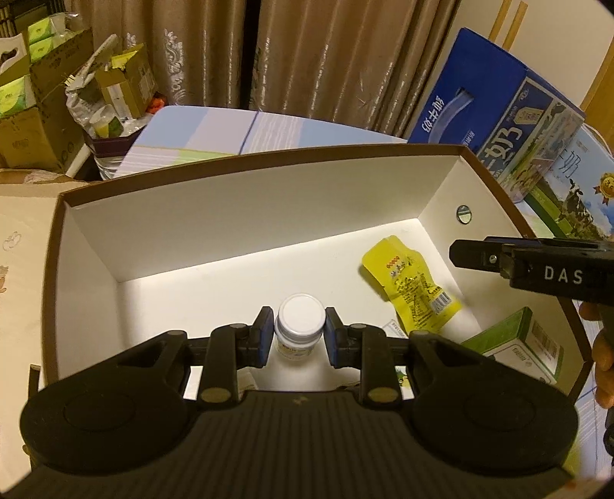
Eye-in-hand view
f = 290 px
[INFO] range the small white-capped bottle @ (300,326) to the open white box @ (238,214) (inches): 4.4
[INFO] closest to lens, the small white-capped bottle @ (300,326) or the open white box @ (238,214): small white-capped bottle
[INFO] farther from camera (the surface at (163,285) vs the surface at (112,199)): surface at (163,285)
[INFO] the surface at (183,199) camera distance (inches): 6.9
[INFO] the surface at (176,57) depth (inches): 42.9
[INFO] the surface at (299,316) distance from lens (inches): 5.2
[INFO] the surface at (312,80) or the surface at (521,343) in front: surface at (521,343)
